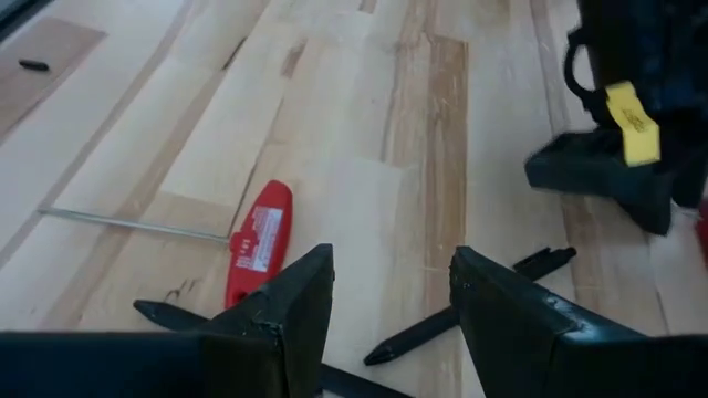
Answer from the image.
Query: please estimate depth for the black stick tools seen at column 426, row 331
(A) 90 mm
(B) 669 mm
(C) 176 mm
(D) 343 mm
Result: (C) 176 mm
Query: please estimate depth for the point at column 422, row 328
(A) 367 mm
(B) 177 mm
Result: (B) 177 mm
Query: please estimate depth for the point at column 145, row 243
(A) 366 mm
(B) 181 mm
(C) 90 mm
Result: (B) 181 mm
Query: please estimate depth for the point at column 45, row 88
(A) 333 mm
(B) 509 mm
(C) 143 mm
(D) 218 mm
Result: (D) 218 mm
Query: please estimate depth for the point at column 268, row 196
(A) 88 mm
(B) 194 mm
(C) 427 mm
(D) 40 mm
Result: (B) 194 mm
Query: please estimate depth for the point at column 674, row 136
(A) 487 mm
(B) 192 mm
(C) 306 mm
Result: (B) 192 mm
